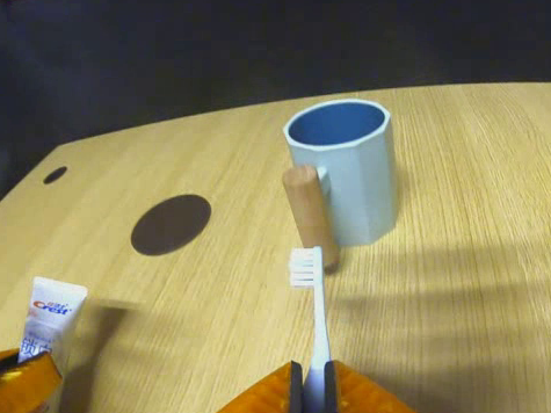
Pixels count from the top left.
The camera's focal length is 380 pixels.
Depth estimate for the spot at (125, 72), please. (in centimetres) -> 52.6
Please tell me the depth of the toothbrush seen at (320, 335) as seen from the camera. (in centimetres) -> 14.9
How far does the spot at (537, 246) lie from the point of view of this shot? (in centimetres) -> 21.1
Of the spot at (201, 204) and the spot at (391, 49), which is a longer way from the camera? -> spot at (391, 49)
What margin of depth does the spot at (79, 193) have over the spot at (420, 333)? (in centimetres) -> 26.5
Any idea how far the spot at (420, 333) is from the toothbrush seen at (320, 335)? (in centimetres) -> 8.0
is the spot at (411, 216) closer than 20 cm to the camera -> no
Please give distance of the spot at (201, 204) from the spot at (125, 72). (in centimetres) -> 34.0
